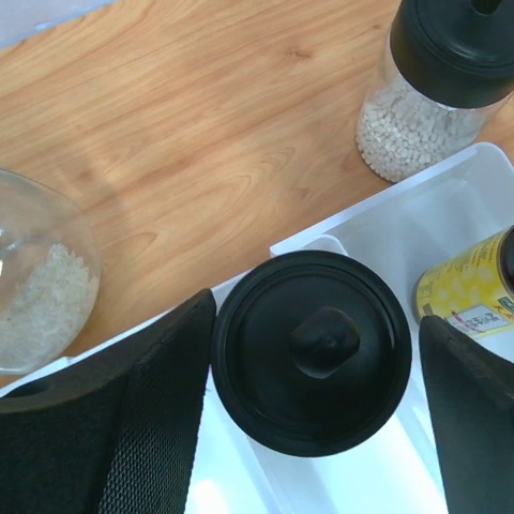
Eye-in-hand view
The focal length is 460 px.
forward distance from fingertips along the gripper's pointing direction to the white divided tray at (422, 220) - 4.5 in
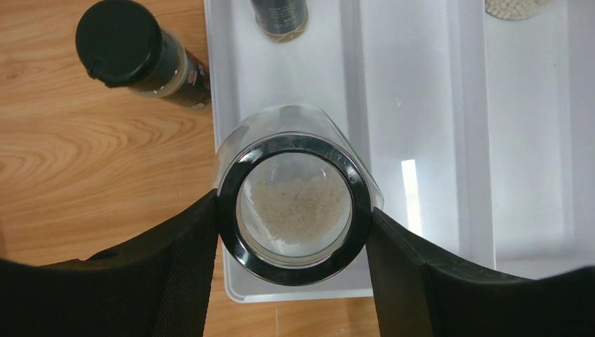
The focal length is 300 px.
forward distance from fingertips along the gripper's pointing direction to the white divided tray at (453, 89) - 4.6 in
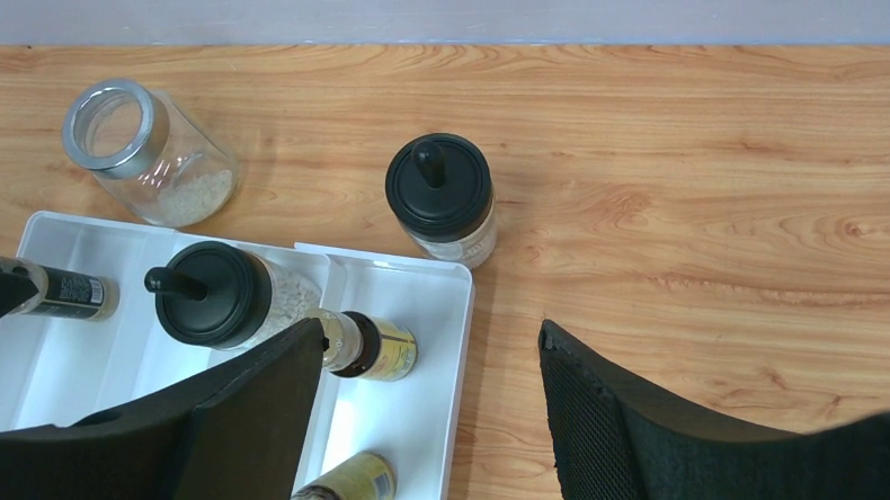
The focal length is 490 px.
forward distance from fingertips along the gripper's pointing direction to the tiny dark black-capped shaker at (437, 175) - 5.0 in
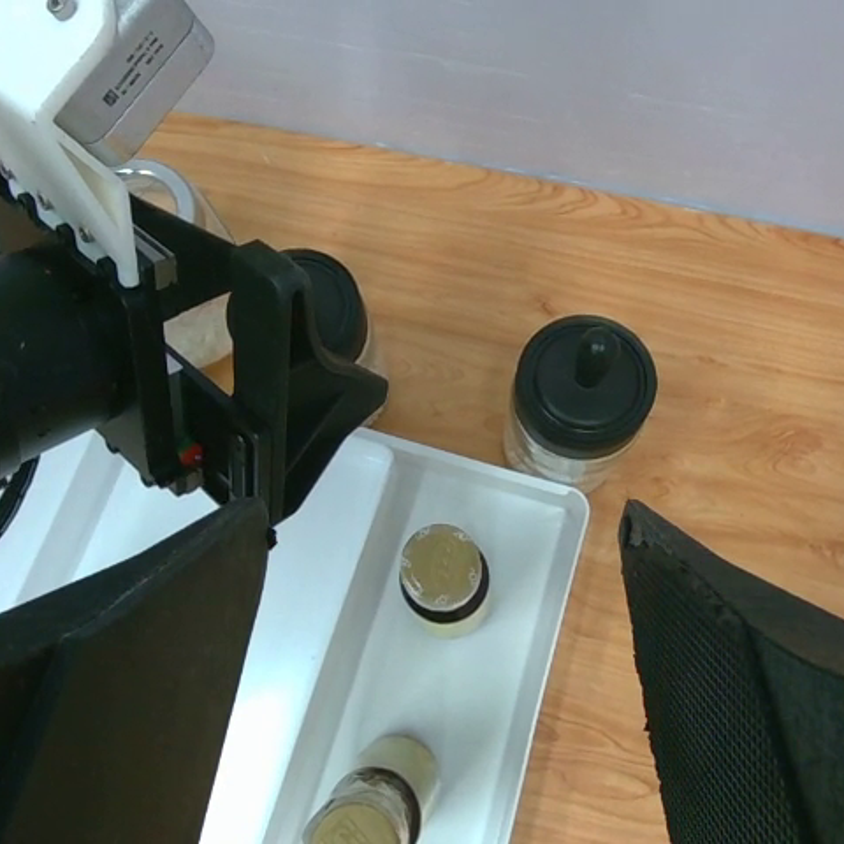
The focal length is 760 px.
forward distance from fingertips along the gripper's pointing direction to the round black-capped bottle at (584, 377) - 5.5 in
